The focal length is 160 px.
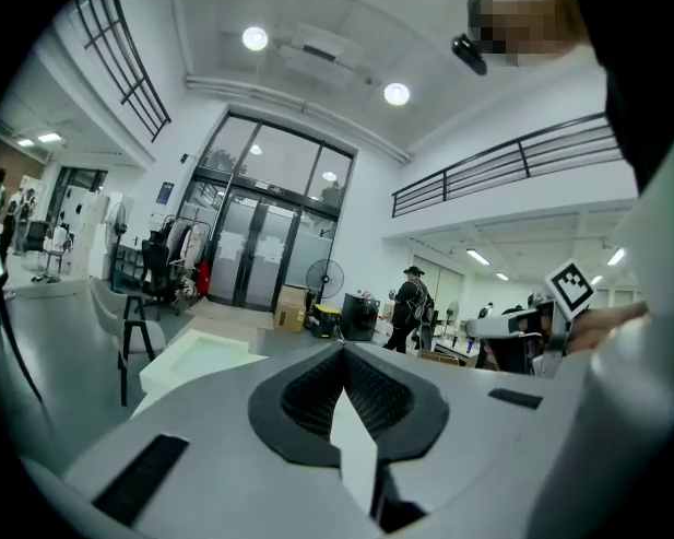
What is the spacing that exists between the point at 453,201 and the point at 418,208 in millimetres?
971

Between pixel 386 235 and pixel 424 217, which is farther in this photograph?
pixel 386 235

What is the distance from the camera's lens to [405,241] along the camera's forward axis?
4273 millimetres

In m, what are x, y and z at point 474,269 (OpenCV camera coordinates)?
(5.212, 0.038, 5.180)

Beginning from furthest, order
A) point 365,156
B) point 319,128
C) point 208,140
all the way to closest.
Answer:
1. point 365,156
2. point 319,128
3. point 208,140

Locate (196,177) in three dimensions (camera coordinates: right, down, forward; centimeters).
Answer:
(-301.7, -193.0, 260.4)

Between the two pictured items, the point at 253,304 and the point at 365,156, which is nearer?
the point at 253,304

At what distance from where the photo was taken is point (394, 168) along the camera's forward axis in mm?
4085

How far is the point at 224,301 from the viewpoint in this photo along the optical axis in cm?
295.0

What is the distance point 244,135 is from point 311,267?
3566mm

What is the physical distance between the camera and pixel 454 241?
3495mm

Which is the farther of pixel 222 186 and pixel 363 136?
pixel 363 136

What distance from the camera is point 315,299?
3.61 metres

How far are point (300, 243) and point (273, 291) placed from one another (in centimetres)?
120.0

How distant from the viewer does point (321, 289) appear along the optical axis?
342.3cm

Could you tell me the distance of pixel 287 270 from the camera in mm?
3491

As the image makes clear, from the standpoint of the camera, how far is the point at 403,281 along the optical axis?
4.29m

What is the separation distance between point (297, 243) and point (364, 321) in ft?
7.08

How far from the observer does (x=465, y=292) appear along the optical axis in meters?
5.44

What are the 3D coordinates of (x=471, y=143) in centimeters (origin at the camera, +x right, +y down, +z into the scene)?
(257.9, -239.8, 212.6)

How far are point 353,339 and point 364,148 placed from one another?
4.61m

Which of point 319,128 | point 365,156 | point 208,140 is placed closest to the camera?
point 208,140

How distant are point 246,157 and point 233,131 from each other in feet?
2.88
